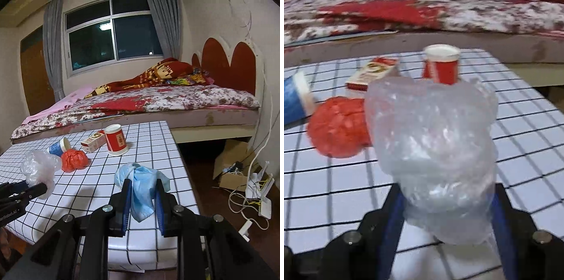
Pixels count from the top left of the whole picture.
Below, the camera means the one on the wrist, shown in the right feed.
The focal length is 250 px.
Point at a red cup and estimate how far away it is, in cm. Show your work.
Location: (440, 64)
Edges: (424, 62), (458, 65)
Span in the image = √((458 − 424)² + (65 − 62)²) = 34 px
Physical span ≈ 4.7 cm
Distance from the camera = focal length × physical span / span in the image = 250 × 4.7 / 34 = 34.6 cm
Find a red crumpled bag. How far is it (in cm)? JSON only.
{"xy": [339, 130], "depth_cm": 26.6}
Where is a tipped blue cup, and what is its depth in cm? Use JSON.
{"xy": [284, 103], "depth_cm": 27.7}
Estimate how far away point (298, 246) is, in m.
0.173
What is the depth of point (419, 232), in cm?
20.4
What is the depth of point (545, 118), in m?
0.365
